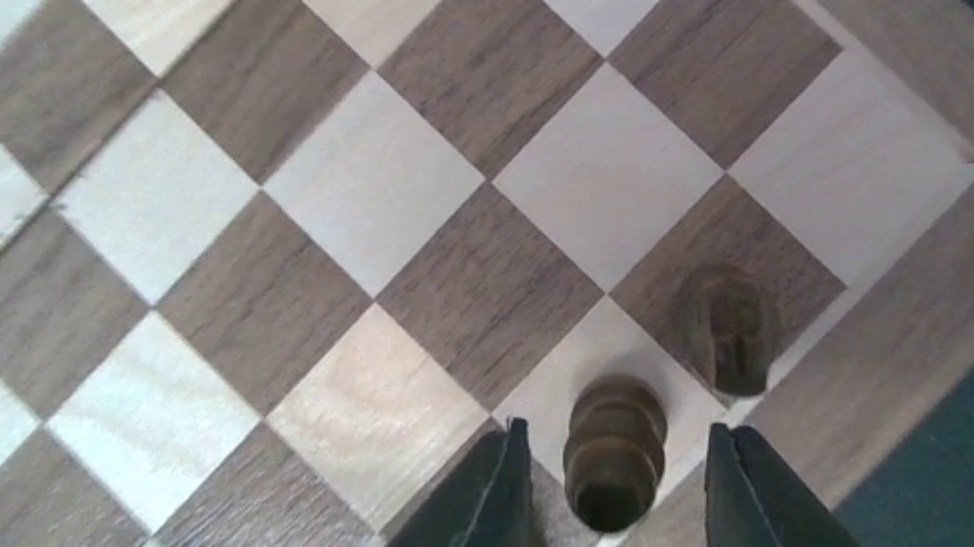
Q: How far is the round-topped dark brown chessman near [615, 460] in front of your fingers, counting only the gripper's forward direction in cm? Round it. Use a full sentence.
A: The round-topped dark brown chessman near [615, 460] lies ahead of the gripper tips, along the gripper axis, by 1 cm.
